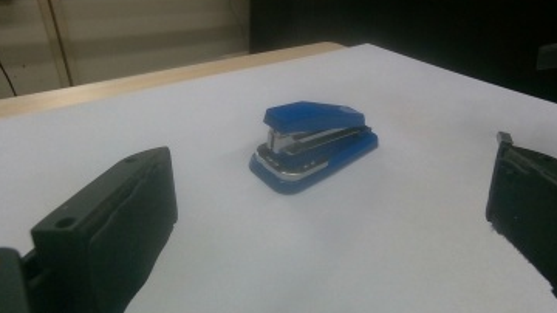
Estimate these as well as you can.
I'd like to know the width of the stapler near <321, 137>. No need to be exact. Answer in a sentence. The true width of the stapler near <321, 137> is 7 cm.
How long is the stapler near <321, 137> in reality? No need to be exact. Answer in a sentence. A ruler laid along the stapler near <321, 137> would read about 11 cm.
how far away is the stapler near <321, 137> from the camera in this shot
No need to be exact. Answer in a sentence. The z-distance from the camera to the stapler near <321, 137> is 30 cm.
